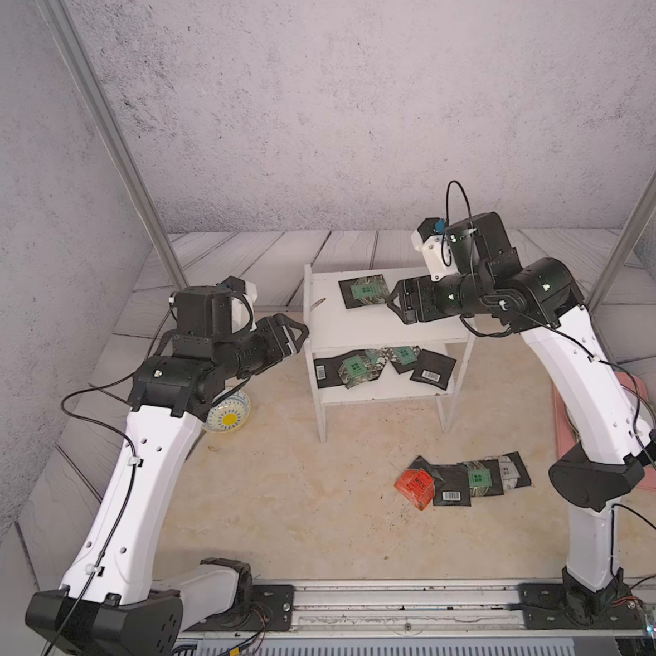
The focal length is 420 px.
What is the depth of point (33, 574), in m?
0.69
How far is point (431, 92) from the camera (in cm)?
84.4
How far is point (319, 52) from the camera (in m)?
0.79
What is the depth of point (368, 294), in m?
0.79
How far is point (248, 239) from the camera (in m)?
1.10
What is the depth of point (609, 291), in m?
1.20
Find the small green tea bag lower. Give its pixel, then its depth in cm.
(404, 359), 90.8 cm
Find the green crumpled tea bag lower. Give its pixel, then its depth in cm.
(365, 367), 88.7 cm
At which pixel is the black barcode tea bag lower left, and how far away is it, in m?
(326, 370), 0.891 m
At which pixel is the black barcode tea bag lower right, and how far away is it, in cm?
(429, 368), 89.2 cm
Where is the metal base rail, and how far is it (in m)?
(261, 617), 0.731 m
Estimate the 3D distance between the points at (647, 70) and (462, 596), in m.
1.05
